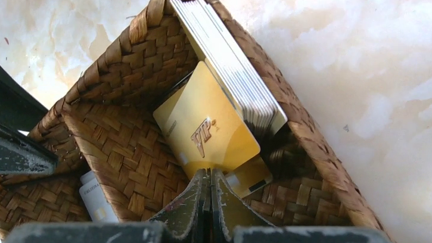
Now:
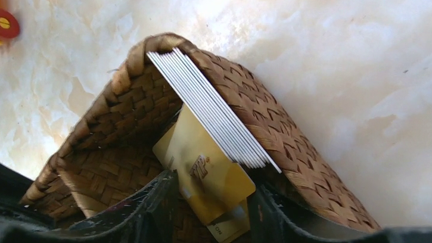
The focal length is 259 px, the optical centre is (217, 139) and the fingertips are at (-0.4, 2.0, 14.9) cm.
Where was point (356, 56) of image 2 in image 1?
[405, 36]
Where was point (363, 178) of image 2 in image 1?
[391, 158]
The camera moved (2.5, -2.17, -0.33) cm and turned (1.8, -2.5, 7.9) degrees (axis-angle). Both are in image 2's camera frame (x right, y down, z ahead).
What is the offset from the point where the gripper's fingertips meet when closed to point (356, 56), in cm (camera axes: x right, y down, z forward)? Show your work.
Same point in image 1: (405, 36)
Lens distortion: small
With the camera's turn undone = (405, 36) rotated by (-1.8, 2.5, -7.9) degrees = (404, 16)
Shift in x = 404 - 356 = 48 px
Pixels from centre = 404 - 217 = 187 px
Depth = (focal length * move right - pixels from centre * move ahead) / shift = (259 * 2.5 - 187 * (-0.33)) / 48 = (647.5 - (-61.71)) / 48 = 709.21 / 48 = 14.8 cm
Right of the camera: about 8.1 cm
Down from the camera: about -4.8 cm
Offset = (right, down, depth) - fingertips = (8.1, -4.8, 14.8) - (-0.4, 2.0, 14.9) = (8.5, -6.8, -0.1) cm
Between the fingers? no
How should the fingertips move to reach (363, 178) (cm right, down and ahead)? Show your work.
Same point in image 1: (391, 158)
Lens distortion: small
With the camera's turn undone = (391, 158) rotated by (-1.8, 2.5, -7.9) degrees = (410, 141)
Shift in x = 410 - 363 = 47 px
Pixels from centre = 410 - 217 = 193 px
Depth = (focal length * move right - pixels from centre * move ahead) / shift = (259 * 2.5 - 193 * (-0.33)) / 47 = (647.5 - (-63.69)) / 47 = 711.19 / 47 = 15.1 cm
Right of the camera: about 8.7 cm
Down from the camera: about 2.3 cm
Offset = (right, down, depth) - fingertips = (8.7, 2.3, 15.1) - (-0.4, 2.0, 14.9) = (9.1, 0.3, 0.2) cm
Between the fingers? no
